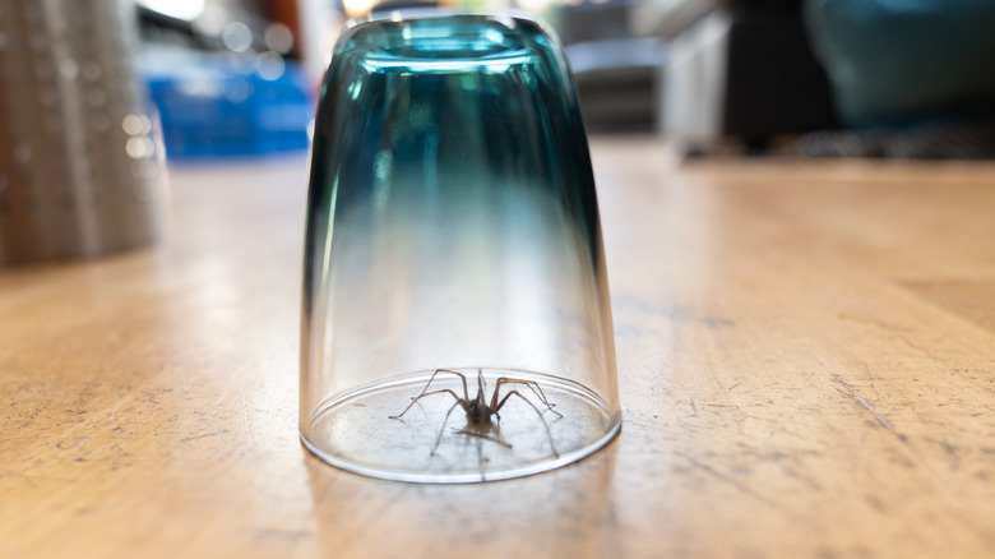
- How far away from the viewer does the spider at x=484, y=407 sit in cm? Round it.
- 28 cm
